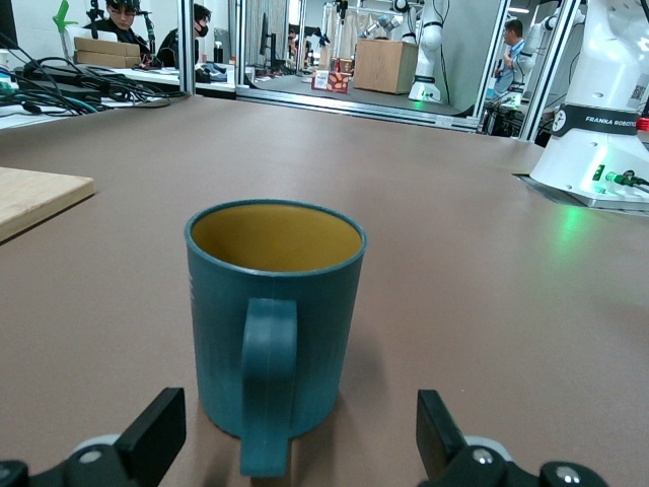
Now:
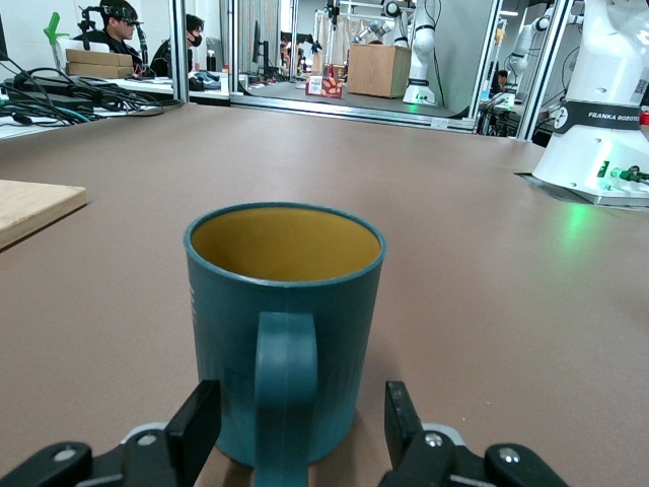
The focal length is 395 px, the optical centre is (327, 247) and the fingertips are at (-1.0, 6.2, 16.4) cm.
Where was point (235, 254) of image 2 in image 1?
[231, 246]
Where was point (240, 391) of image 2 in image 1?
[230, 368]
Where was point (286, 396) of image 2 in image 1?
[268, 374]
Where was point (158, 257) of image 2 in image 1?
[161, 246]
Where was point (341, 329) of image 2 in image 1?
[323, 315]
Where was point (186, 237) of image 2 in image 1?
[186, 230]
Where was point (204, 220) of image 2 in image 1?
[203, 215]
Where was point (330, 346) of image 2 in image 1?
[312, 331]
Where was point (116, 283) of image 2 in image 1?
[121, 270]
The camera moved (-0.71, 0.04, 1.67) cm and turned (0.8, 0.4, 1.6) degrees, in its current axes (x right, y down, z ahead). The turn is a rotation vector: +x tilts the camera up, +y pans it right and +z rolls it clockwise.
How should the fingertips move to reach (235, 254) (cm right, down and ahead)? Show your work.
Match in image 1: (231, 246)
Lens distortion: small
Without the rotation = (231, 246) rotated by (-0.8, -0.4, -1.6) degrees = (228, 254)
Parallax in x = 228 - 235 = -7 px, too small to triangulate
Depth: about 19.1 cm
Right of the camera = (x - centre x) * depth / focal length = (235 - 327) * 19.1 / 395 = -4.4 cm
Down from the camera = (y - centre y) * depth / focal length = (254 - 247) * 19.1 / 395 = 0.3 cm
Offset = (right, down, depth) - fingertips = (-4.4, 0.3, 19.1) - (-1.0, 6.2, 16.4) = (-3.4, -5.9, 2.7) cm
Is that point where the fingertips would close? no
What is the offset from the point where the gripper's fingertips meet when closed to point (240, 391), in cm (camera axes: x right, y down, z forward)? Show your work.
Match in image 1: (230, 368)
Lens distortion: small
Without the rotation = (230, 368) rotated by (-0.8, -0.4, -1.6) degrees = (230, 377)
Parallax in y = 377 - 391 = -14 px
Pixels from centre = 377 - 247 = 130 px
Depth = (focal length * move down - pixels from centre * move ahead) / parallax = (395 * 0.04 - 130 * 1.67) / (-14) = (15.8 - 217.1) / (-14) = -201.3 / (-14) = 14.4 cm
Right of the camera = (x - centre x) * depth / focal length = (240 - 327) * 14.4 / 395 = -3.2 cm
Down from the camera = (y - centre y) * depth / focal length = (391 - 247) * 14.4 / 395 = 5.2 cm
Offset = (right, down, depth) - fingertips = (-3.2, 5.2, 14.4) - (-1.0, 6.2, 16.4) = (-2.2, -1.0, -2.0) cm
Is that point where the fingertips would close? maybe
